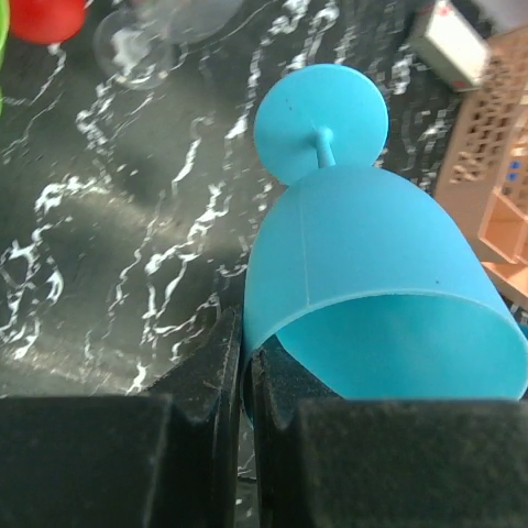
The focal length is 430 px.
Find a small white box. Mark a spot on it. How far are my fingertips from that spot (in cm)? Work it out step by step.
Where the fingertips would meet: pixel (246, 322), depth ≈ 14.9 cm
Small white box: pixel (447, 43), depth ≈ 53.4 cm
Ahead = object depth − fingertip depth = 53.4 − 14.9 = 38.5 cm
Right of the fingertips ≈ 24.6 cm
Down from the fingertips ≈ -29.9 cm
Distance = √(ahead² + right² + down²) = √(38.5² + 24.6² + (-29.9)²) = 54.6 cm
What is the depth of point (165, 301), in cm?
41.4
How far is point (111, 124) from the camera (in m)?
0.378
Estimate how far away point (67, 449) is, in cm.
3.1
